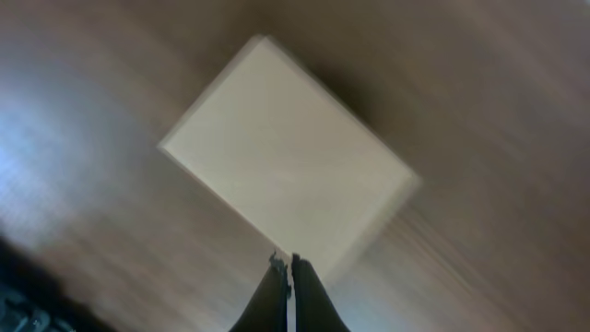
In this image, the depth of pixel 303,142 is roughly 275 mm.
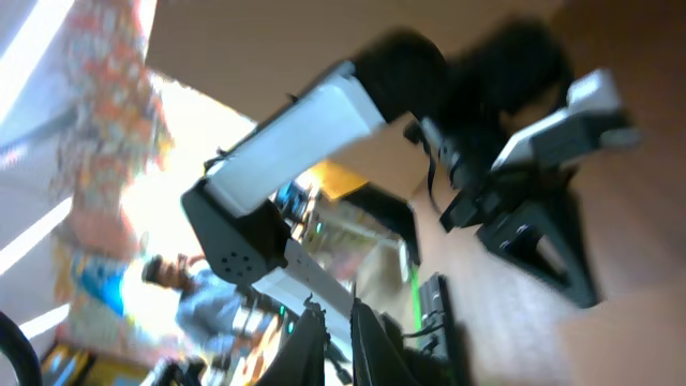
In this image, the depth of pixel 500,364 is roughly 465 mm.
